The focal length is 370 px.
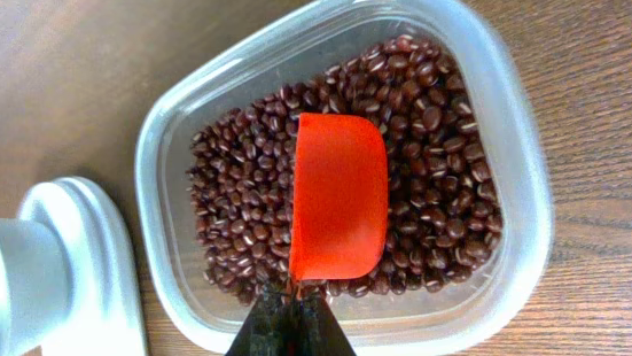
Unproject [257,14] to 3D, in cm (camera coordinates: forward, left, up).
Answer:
(23.3, 3.8, 10.5)

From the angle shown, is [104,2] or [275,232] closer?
[275,232]

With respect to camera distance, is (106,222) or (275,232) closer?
(275,232)

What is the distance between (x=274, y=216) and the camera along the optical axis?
0.538 feet

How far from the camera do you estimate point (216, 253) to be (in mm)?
183

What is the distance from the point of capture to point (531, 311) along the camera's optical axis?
16.2 centimetres

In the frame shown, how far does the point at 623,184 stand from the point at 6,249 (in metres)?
0.35

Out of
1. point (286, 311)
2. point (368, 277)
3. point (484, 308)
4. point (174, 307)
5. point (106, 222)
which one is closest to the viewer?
point (286, 311)

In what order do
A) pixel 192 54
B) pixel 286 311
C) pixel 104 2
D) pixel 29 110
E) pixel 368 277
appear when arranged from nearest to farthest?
pixel 286 311, pixel 368 277, pixel 192 54, pixel 104 2, pixel 29 110

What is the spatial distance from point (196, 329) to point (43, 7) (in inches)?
16.63

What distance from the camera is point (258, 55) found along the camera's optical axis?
0.14m

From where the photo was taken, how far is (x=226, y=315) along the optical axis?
16.8cm

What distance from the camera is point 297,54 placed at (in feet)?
0.47

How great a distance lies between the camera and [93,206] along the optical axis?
0.959ft

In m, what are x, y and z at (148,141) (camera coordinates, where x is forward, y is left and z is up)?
(0.173, 0.080, 0.017)

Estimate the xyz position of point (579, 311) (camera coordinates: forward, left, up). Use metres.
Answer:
(0.154, -0.105, -0.053)

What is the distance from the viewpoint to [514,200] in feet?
0.33

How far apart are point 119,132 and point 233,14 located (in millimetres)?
154

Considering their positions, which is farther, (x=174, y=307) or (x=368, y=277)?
(x=174, y=307)

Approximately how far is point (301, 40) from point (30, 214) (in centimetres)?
30.9

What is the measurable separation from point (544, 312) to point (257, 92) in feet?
0.50

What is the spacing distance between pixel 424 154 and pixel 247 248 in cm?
9.0

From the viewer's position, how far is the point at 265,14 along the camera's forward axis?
0.753 ft
